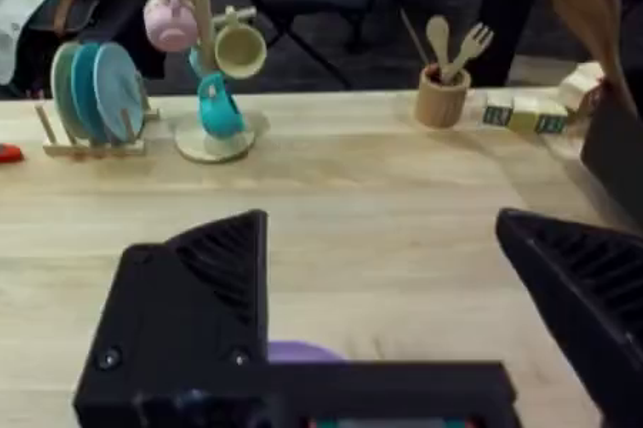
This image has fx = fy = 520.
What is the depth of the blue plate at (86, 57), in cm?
59.7
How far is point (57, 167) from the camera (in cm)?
63.9
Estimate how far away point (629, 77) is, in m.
0.507
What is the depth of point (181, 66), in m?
2.248
